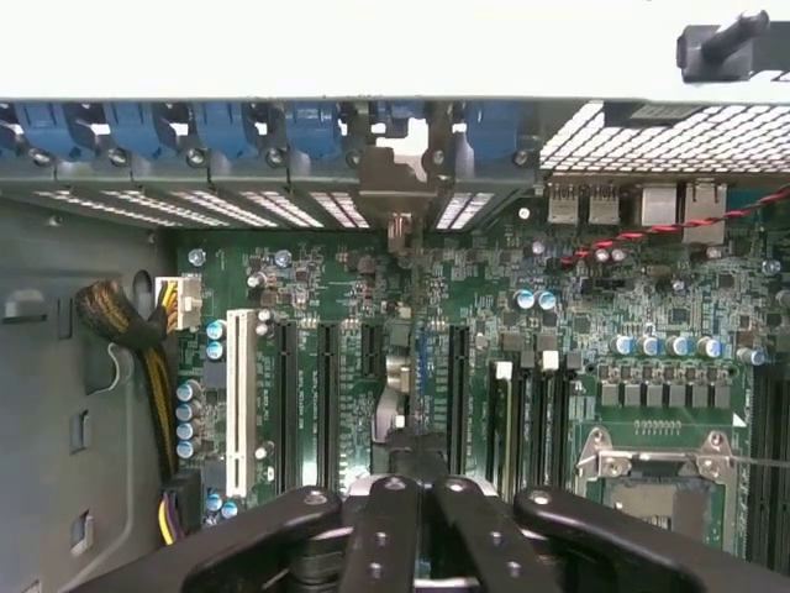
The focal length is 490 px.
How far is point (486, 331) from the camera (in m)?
0.231
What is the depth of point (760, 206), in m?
0.212
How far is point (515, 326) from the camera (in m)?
0.230
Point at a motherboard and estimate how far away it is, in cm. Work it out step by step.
Location: (590, 371)
Opposite edges: (179, 346), (758, 379)
Span in pixels = sqrt((758 - 179)^2 + (379 - 346)^2) = 580 px
Physical span ≈ 27.7 cm
Depth = focal length * physical span / span in pixels = 490 * 27.7 / 580 = 23.4 cm
